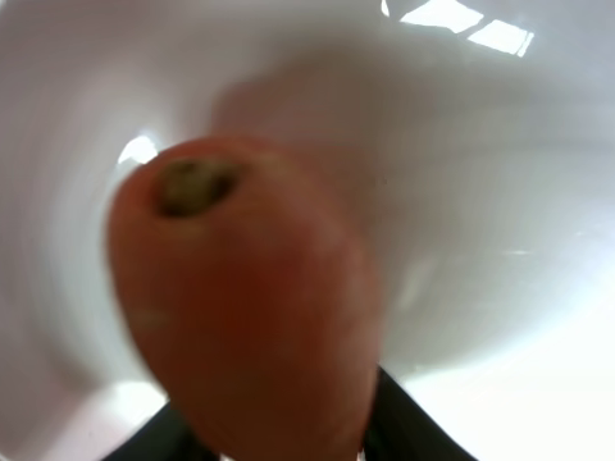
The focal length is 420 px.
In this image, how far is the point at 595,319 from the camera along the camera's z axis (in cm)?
8.6

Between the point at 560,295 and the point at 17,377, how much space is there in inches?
4.12

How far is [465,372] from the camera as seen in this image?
9.9cm

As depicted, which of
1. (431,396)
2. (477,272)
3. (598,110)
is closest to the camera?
(598,110)

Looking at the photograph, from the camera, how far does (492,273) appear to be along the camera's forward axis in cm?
7.8

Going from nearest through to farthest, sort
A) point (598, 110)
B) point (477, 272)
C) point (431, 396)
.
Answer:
point (598, 110)
point (477, 272)
point (431, 396)

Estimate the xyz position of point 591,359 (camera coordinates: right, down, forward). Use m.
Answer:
(0.065, 0.029, 0.096)

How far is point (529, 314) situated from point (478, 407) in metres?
0.04

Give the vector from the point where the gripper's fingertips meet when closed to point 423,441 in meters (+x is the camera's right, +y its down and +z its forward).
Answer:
(0.021, -0.003, -0.035)

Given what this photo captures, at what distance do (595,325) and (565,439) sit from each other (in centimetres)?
5.4

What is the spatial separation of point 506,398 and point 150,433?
0.09m

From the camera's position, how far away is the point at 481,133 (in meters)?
0.06

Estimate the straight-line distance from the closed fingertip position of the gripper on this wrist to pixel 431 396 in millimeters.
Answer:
37

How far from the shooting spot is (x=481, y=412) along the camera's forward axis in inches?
4.37

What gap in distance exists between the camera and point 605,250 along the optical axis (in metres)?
0.07

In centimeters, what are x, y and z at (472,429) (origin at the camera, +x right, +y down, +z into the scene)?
(4.6, 5.6, 11.7)

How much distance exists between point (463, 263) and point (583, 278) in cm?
2.3

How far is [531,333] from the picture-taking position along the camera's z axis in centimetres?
9.0

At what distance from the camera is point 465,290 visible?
0.08 metres

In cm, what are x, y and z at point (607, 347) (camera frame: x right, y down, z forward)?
(6.6, 2.6, 9.3)

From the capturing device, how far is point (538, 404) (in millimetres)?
109

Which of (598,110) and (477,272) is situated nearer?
(598,110)

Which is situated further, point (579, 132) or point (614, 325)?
point (614, 325)
